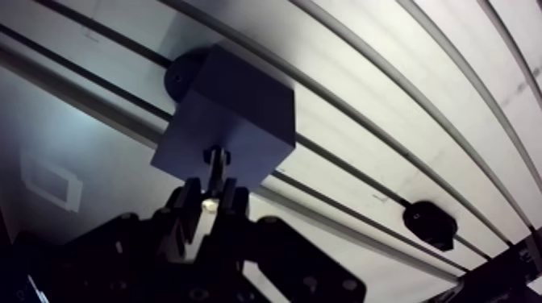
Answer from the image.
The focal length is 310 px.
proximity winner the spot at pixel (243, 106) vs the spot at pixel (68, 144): the spot at pixel (243, 106)
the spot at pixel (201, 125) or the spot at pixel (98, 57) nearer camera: the spot at pixel (201, 125)
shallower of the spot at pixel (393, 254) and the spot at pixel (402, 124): the spot at pixel (402, 124)
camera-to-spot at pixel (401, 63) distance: 22.0 centimeters
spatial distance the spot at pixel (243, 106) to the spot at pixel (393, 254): 33.7 centimeters
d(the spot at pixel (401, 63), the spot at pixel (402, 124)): 6.2 centimeters
